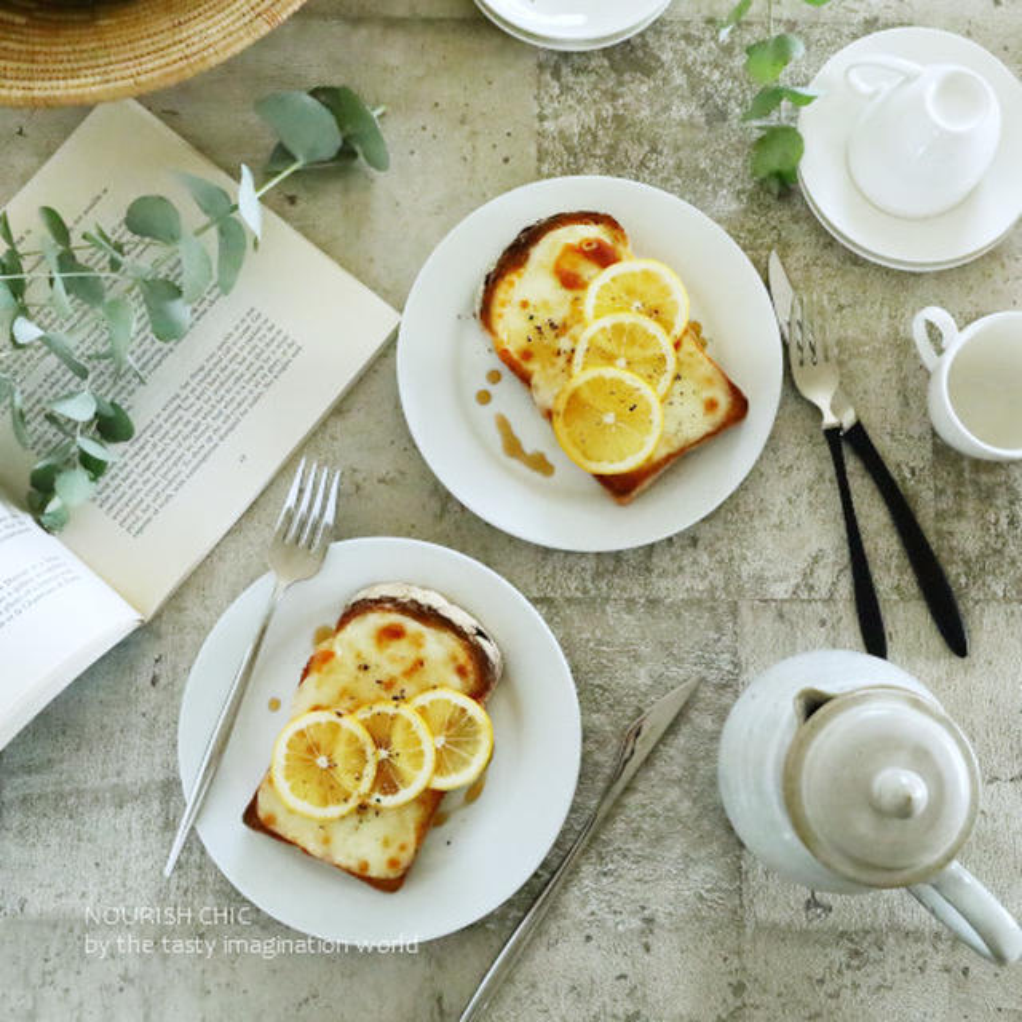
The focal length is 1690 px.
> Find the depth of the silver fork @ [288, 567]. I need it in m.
The silver fork @ [288, 567] sits about 0.862 m away.
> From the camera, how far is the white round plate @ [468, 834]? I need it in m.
Looks like 0.866 m.
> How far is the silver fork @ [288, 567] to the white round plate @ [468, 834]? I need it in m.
Approximately 0.165 m.
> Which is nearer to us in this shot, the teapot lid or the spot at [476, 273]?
The teapot lid is closer to the camera.
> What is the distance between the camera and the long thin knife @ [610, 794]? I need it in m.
I'd estimate 0.874 m.
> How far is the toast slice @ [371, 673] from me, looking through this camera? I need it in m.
About 0.850 m from the camera.
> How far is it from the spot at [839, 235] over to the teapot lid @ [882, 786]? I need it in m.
Roughly 0.311 m in a straight line.
